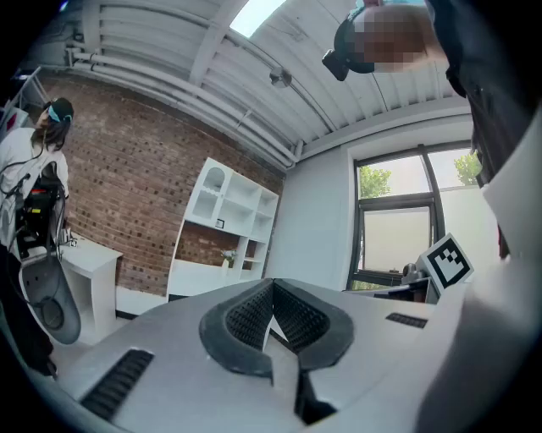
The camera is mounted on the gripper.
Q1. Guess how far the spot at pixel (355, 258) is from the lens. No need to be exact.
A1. 1.23 m.

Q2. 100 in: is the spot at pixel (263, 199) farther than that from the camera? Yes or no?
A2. No.

